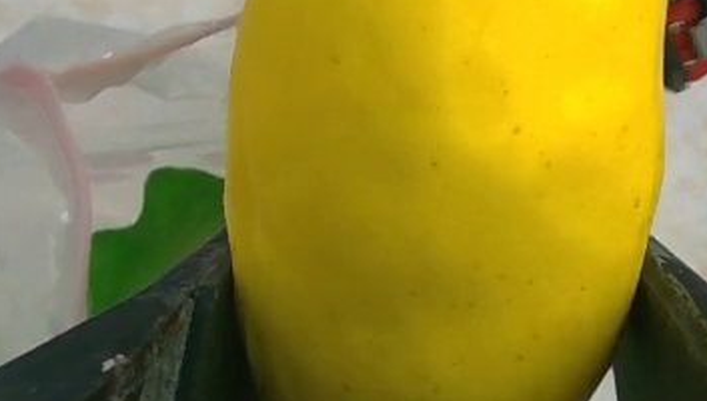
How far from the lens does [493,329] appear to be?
100mm

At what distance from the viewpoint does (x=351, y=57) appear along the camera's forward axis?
92mm

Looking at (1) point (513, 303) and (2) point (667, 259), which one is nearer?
(1) point (513, 303)

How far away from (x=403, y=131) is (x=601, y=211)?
2.5 cm

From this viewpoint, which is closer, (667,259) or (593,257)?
(593,257)

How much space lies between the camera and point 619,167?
97 mm

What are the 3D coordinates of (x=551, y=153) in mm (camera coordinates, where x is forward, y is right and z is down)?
(92, 22, -5)

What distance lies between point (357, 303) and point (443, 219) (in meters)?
0.01

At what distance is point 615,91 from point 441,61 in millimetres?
20

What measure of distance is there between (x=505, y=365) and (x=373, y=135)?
0.105 feet

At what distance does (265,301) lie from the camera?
110mm

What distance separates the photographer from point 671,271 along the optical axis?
0.12m

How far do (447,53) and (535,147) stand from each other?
0.01 meters

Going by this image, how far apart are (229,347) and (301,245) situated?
0.02m

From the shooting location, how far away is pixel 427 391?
0.10 m

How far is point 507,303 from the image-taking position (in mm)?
98

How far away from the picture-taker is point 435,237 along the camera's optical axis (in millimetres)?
95

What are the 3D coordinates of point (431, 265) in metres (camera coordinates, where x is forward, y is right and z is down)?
(0.097, 0.009, 0.007)

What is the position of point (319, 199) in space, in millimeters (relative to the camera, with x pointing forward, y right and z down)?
(99, -4, 0)

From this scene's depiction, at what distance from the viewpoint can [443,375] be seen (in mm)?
103
